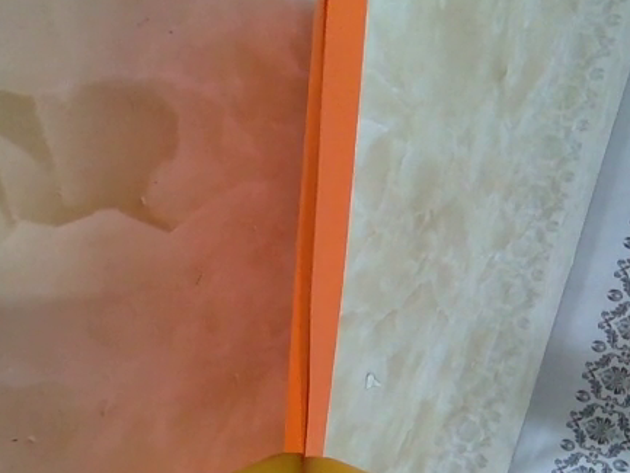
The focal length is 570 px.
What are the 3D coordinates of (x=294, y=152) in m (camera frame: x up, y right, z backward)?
(0.022, -0.005, -0.151)

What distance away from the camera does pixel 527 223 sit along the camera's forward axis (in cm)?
38.9

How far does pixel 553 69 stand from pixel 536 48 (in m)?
0.046

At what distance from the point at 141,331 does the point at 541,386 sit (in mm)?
635

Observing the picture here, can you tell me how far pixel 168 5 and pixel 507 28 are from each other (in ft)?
0.650

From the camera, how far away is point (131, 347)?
4.67 inches

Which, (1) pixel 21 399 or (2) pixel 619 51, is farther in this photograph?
(2) pixel 619 51

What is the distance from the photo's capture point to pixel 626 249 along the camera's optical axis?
0.631 meters

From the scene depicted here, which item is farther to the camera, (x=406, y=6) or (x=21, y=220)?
(x=406, y=6)

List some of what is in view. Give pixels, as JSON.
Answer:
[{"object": "paper", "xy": [328, 184]}]

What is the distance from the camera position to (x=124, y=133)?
106mm

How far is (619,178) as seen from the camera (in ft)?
2.108

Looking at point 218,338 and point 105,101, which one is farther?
point 218,338

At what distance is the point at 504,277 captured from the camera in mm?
373

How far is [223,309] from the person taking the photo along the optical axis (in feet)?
0.465

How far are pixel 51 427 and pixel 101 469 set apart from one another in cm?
1.9

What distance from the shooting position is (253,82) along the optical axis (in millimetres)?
132

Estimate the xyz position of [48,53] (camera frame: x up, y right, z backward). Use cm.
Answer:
(2.9, -4.2, -9.1)
